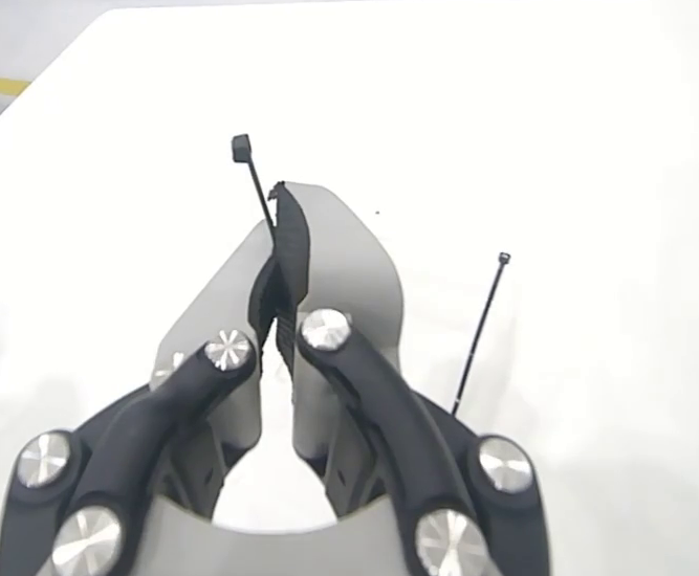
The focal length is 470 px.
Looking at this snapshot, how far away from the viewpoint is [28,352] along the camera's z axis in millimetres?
362

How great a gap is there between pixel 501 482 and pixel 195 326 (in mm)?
58

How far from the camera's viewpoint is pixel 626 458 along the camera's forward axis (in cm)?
22.4

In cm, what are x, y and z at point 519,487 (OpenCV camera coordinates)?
(2.4, 2.8, 7.6)

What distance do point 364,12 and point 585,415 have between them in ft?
1.237

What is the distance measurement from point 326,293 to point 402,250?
208mm

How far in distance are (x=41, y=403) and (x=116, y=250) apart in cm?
12.6

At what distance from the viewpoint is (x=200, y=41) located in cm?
47.5

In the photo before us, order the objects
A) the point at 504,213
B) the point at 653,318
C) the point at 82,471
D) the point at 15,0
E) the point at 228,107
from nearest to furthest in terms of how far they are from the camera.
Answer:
the point at 82,471, the point at 653,318, the point at 504,213, the point at 228,107, the point at 15,0

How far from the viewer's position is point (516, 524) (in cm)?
7.3

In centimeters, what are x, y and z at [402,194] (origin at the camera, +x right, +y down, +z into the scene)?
(3.5, -6.6, 31.5)

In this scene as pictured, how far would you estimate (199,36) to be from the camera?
1.573ft

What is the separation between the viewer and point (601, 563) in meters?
0.215

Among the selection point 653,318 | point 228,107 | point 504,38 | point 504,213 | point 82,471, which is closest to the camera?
point 82,471

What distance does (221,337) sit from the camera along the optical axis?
3.33 inches

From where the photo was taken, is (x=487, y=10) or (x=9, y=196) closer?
(x=487, y=10)

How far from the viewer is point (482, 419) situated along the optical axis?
9.56 inches

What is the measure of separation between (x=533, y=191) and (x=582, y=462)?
0.146 meters

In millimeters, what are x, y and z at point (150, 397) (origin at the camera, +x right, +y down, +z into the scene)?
(-33, 17, 78)

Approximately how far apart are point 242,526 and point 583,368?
0.185m

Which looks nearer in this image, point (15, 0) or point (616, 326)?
point (616, 326)

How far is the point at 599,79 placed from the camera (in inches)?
11.90

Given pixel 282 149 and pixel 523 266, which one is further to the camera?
pixel 282 149
